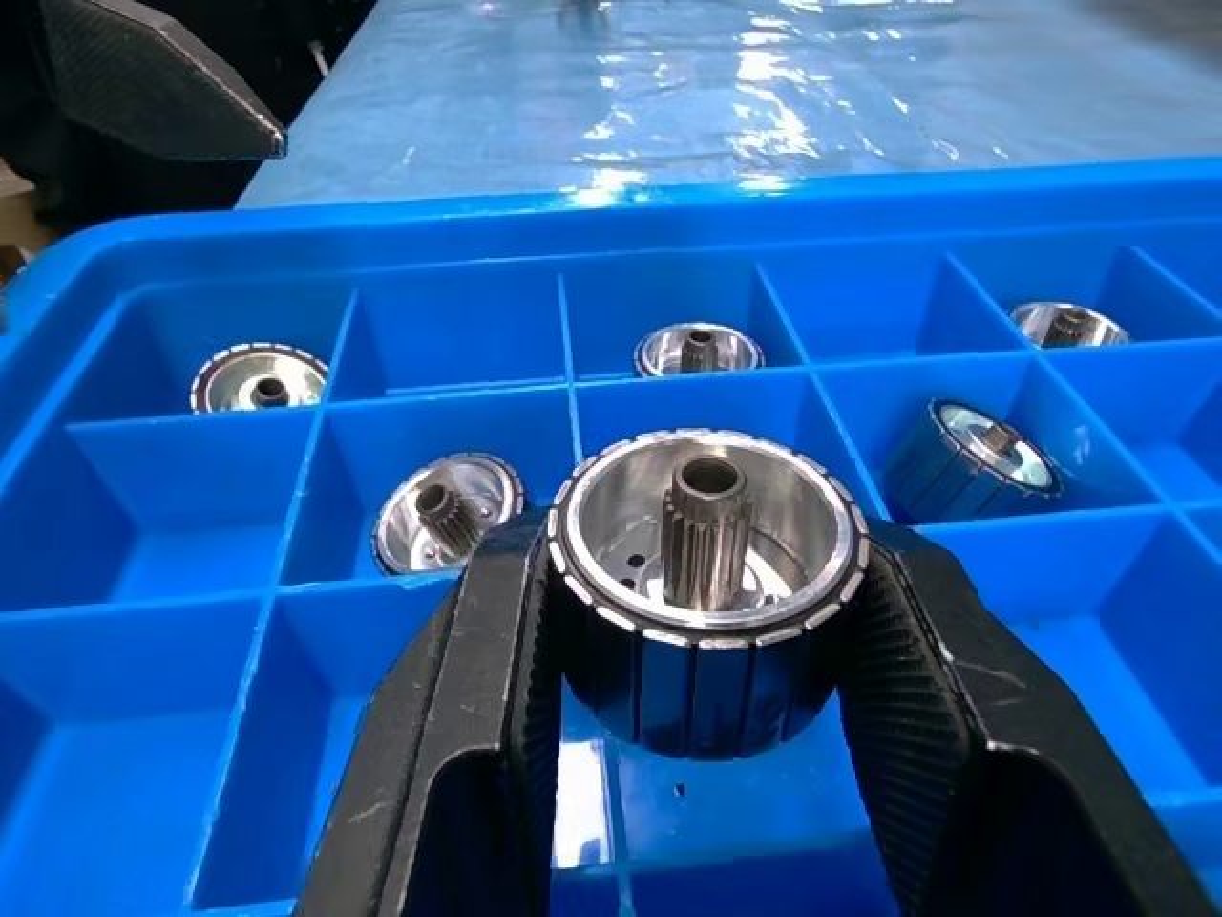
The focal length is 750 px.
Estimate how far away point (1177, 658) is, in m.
0.138
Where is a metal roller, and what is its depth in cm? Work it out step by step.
Position in the image: (711, 553)
Edge pixels: (708, 430), (708, 757)
Apparent size = 757 - 430 = 327 px
Actual size ≈ 3.8 cm
Distance = focal length × actual size / apparent size = 750 × 3.8 / 327 = 8.7 cm
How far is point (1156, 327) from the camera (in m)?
0.199
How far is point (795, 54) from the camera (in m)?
0.510
